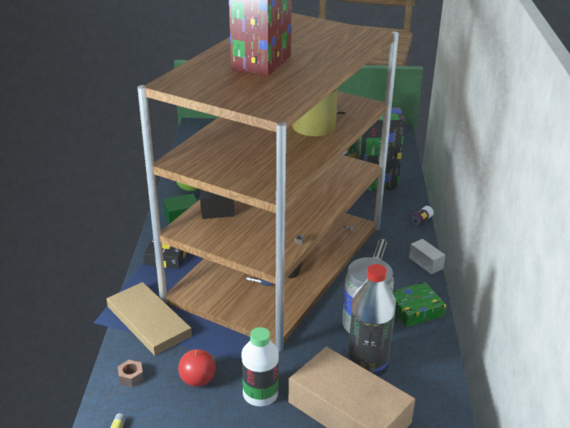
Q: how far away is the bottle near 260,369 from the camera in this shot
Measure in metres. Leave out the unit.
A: 1.16
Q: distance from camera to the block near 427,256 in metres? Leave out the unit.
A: 1.49
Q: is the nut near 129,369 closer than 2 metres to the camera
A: Yes
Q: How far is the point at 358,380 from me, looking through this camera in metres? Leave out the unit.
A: 1.18
